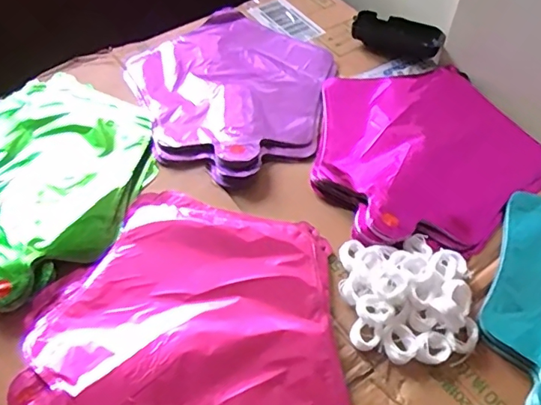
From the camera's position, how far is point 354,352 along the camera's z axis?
1.393 ft

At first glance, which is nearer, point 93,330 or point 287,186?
point 93,330

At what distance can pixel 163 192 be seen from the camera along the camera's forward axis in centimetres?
51.1

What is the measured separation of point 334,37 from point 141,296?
17.23 inches

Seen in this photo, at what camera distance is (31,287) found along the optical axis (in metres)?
0.437

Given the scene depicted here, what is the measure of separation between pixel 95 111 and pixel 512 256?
44.8 cm

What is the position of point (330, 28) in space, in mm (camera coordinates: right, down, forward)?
(82, -240, 707)

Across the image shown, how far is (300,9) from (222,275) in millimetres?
474

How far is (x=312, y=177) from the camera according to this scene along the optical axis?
526 mm

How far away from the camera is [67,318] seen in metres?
0.425

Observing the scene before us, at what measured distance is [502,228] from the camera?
49.9 cm

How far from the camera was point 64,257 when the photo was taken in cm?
45.5

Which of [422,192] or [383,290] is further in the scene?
[422,192]

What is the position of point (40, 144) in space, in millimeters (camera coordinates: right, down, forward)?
(-244, -62, 541)

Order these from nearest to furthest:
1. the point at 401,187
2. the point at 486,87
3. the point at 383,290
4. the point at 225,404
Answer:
1. the point at 225,404
2. the point at 383,290
3. the point at 401,187
4. the point at 486,87

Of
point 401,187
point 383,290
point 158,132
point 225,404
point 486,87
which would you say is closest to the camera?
point 225,404

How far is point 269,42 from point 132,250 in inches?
13.45

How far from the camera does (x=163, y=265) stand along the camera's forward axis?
46.0 centimetres

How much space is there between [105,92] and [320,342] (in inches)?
15.80

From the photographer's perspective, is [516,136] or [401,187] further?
[516,136]

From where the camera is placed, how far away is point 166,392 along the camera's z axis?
38.8cm

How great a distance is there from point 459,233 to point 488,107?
19.8cm

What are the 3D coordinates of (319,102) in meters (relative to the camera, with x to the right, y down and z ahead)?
(0.056, -0.116, 0.599)
